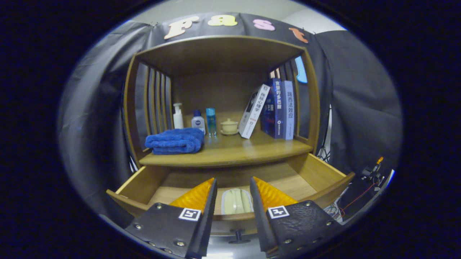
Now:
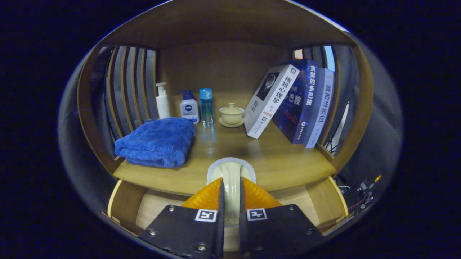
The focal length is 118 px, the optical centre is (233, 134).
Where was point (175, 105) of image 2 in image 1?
[187, 123]
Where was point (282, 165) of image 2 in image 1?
[267, 147]
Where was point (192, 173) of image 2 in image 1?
[206, 155]
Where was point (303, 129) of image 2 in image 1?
[280, 126]
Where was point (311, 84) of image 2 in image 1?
[278, 94]
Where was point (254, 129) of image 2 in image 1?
[245, 131]
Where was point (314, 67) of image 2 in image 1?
[278, 82]
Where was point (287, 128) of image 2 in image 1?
[270, 130]
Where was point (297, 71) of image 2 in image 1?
[268, 88]
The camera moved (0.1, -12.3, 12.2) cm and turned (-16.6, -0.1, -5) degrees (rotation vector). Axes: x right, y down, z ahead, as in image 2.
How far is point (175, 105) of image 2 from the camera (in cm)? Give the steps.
Same point in image 1: (187, 123)
Lens distortion: too large to triangulate
Estimated depth ~ 42.0 cm
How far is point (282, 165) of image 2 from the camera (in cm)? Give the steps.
Same point in image 1: (267, 147)
Lens distortion: too large to triangulate
Estimated depth ~ 23.1 cm
